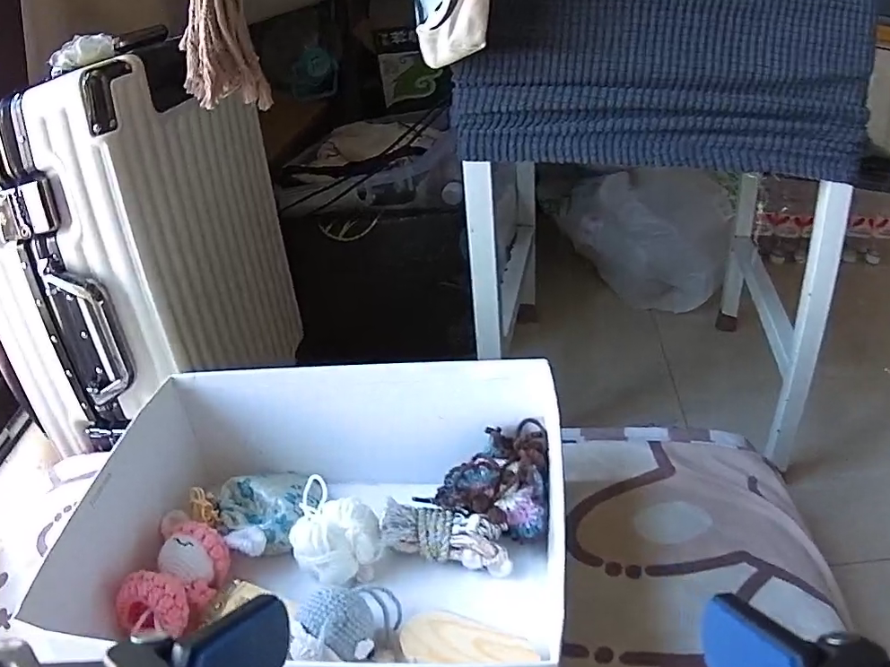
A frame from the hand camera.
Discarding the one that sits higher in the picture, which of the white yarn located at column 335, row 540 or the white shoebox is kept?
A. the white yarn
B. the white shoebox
A
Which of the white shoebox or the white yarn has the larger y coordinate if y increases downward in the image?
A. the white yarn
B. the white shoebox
A
